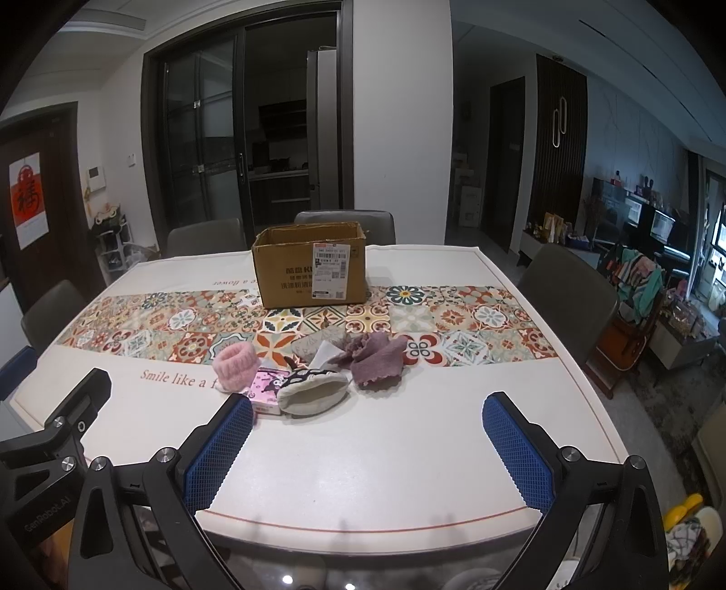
Query: Moving the cardboard box at (286, 269) toward the pink tissue pack: up or down, as seen in the picture?
Result: Down.
Query: Is the cardboard box at (286, 269) under 45 cm across? Yes or no?
Result: Yes.
Query: How does the cardboard box at (286, 269) compare with the pink tissue pack in distance from the camera? Answer farther or closer.
Result: Farther.
